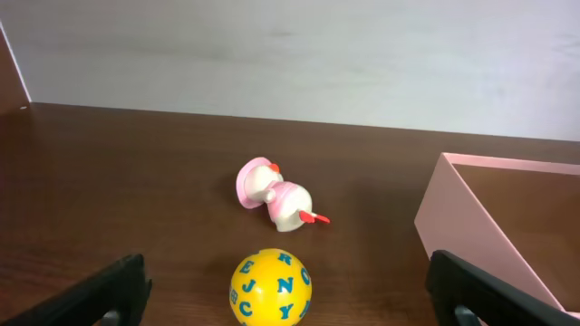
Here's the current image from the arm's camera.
Operator: What's the image-vertical offset of the yellow ball at (270, 288) from the gripper's line in the wrist camera in inches? Just the number. Positive means up.
Robot: -4.3
Operator: what depth is the pink toy at (263, 186) at
Report lengths in inches. Just the number.
Robot: 13.8
Operator: Give the lateral move that would center the gripper on the pink toy at (263, 186). Report lengths in inches. Just the number. Use signs: + is right.
Robot: -1.3
Operator: By how much should the gripper move forward to bring its tips level with the yellow ball at (270, 288) in inches? Just the number.
Robot: 3.4
Operator: Sideways adjustment for the yellow ball at (270, 288) in inches? Just the number. Positive means right.
Robot: -0.6
